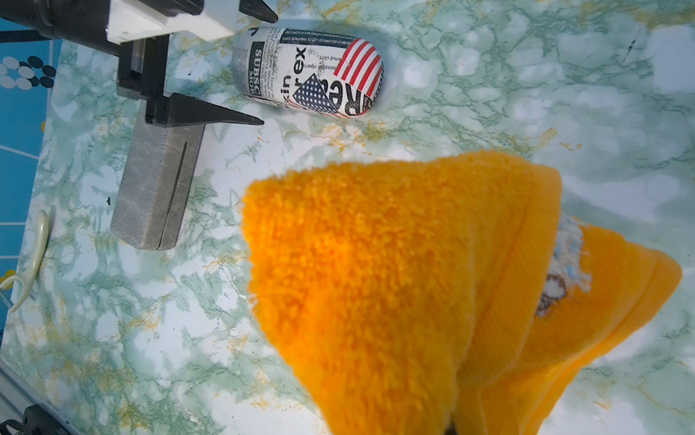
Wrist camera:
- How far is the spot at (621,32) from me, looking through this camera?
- Around 7.4 in.
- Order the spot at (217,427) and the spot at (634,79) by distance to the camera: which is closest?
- The spot at (634,79).
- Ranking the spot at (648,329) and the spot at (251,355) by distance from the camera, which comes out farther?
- The spot at (251,355).
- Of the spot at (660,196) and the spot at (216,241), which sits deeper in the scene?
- The spot at (216,241).
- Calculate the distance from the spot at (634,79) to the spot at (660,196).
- Around 3.0 in.
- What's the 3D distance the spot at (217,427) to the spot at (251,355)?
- Around 3.1 in.
